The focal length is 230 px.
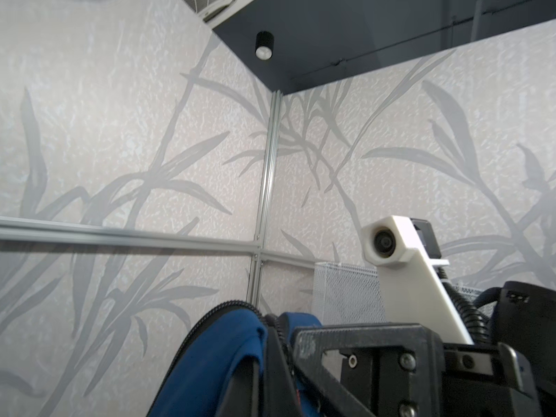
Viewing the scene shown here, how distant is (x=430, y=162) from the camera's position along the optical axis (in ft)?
2.083

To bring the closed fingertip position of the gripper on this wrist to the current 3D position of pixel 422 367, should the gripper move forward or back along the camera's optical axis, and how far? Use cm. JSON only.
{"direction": "forward", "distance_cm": 3.5}

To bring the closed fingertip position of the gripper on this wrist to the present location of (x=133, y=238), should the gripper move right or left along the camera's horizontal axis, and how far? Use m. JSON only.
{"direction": "left", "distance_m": 0.293}

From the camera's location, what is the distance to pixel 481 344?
0.498ft

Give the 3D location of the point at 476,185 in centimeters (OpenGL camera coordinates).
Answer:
(46.0, 5.0, -58.0)

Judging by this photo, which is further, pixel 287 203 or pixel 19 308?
pixel 287 203

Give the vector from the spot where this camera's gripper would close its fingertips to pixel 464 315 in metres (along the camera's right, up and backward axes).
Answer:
(0.127, -0.014, -0.067)

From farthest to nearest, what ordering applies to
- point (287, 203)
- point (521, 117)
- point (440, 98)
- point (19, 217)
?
1. point (287, 203)
2. point (440, 98)
3. point (521, 117)
4. point (19, 217)

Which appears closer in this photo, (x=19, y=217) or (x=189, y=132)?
(x=19, y=217)

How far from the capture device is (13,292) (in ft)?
1.126

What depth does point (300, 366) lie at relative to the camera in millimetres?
112

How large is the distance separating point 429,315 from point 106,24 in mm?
655

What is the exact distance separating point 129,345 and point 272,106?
82.9 cm

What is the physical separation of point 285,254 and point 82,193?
1.854ft

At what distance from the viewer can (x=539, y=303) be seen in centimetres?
17.6

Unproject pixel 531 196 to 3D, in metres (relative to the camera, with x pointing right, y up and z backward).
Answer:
(0.529, 0.024, -0.531)

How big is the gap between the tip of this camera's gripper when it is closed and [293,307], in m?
0.717

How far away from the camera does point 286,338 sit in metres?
0.118

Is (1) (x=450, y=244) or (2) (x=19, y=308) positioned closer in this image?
(2) (x=19, y=308)

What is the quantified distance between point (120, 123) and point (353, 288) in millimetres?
669

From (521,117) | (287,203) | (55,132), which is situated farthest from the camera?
(287,203)

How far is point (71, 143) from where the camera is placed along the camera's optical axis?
398 millimetres

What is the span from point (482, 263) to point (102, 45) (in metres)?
0.904

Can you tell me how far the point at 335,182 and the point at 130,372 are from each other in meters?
0.711

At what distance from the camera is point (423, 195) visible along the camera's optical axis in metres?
0.632

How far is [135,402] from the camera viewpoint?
50.8 cm

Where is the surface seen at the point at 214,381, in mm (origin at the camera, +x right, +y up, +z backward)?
(-23, -58, -82)
